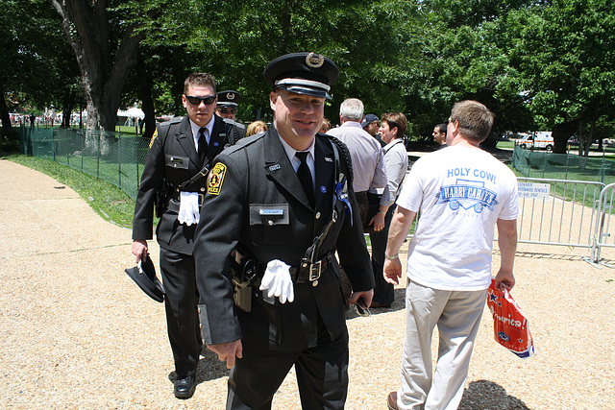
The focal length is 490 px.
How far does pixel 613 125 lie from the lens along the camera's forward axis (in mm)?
47094

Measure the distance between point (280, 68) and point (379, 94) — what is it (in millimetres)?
14805

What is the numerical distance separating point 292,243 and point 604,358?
374cm

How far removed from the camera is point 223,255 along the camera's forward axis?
6.88 ft

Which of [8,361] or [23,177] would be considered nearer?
[8,361]

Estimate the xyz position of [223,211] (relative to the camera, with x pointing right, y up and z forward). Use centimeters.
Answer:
(-37, -3, 212)

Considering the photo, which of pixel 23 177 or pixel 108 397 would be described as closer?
pixel 108 397

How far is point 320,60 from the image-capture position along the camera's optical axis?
2.30 m

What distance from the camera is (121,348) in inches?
171

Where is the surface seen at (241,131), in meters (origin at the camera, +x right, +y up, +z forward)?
(-0.55, 0.62, 4.10)

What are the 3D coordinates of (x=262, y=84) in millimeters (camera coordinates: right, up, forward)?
(-1351, 3631, 14781)

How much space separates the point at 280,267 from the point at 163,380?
225 centimetres

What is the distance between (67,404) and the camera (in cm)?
348

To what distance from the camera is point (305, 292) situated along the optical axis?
2.32 metres

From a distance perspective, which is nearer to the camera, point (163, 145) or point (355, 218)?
point (355, 218)

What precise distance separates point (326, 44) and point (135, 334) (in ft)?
32.9

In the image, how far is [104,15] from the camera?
71.2ft

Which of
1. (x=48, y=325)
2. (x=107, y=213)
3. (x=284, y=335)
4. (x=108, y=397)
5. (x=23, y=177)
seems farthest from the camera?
(x=23, y=177)

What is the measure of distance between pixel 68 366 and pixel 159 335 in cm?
85

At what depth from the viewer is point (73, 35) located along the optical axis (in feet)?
76.7

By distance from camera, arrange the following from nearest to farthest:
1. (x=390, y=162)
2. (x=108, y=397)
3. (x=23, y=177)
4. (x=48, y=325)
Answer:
(x=108, y=397) → (x=48, y=325) → (x=390, y=162) → (x=23, y=177)

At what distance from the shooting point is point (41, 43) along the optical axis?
26047 mm

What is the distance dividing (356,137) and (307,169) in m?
2.63
